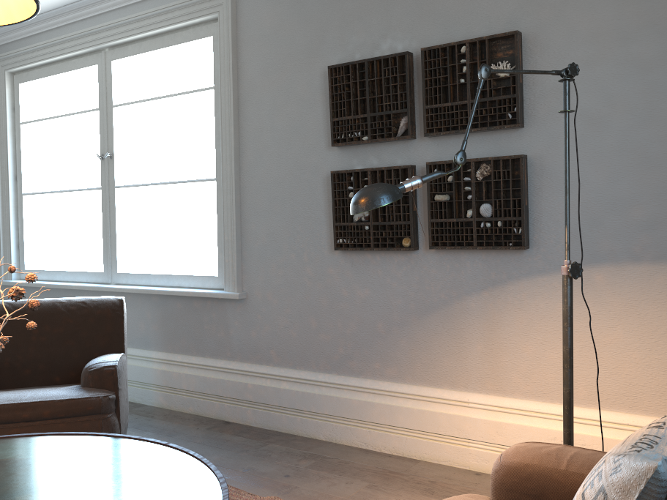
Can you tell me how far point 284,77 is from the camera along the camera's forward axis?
3.62 m

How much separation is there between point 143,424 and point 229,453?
2.62 feet

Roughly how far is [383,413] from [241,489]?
0.81m

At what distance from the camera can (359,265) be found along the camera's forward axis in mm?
3381

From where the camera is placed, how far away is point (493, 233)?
290cm

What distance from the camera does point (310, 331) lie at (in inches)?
141

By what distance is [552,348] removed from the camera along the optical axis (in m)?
2.83

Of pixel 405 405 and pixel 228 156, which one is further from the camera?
pixel 228 156

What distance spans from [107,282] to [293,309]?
1.73 m

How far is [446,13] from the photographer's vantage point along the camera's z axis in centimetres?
306

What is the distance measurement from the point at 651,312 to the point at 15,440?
7.79 ft

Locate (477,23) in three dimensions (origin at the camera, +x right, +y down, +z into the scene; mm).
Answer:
(663, -1040, 2973)

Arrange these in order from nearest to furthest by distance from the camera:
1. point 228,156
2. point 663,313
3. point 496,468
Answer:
1. point 496,468
2. point 663,313
3. point 228,156

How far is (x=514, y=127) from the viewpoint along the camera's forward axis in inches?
112

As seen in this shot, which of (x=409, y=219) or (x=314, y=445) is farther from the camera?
(x=314, y=445)

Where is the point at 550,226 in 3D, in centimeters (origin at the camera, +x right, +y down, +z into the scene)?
(95, -10, 282)

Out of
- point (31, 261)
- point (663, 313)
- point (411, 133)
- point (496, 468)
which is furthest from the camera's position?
point (31, 261)

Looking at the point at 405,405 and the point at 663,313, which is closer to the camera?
the point at 663,313

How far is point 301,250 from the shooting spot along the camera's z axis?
11.8ft

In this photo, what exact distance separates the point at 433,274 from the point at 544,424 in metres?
0.84

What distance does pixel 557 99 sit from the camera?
2.78 m

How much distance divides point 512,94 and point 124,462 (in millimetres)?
2125

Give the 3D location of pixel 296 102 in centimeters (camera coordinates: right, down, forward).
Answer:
(-21, -81, 358)
